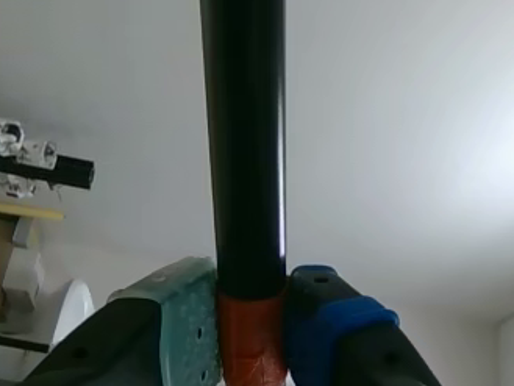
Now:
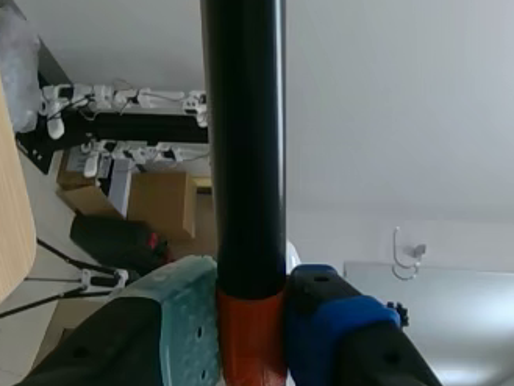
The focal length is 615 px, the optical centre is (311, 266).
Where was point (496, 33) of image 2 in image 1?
[310, 122]
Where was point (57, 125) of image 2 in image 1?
out of view
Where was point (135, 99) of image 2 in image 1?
out of view
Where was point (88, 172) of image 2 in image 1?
out of view
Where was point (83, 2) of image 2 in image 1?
out of view
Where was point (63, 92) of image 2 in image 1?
out of view
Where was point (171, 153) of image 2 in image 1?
out of view
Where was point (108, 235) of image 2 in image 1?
out of view
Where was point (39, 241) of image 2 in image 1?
out of view
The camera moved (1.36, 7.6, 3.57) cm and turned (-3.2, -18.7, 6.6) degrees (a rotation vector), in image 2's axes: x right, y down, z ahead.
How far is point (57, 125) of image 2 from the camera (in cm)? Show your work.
Same point in image 1: out of view, so can't triangulate
Depth ≈ 167.0 cm
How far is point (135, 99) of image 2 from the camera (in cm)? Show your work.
Same point in image 1: out of view, so can't triangulate
Depth ≈ 171.1 cm
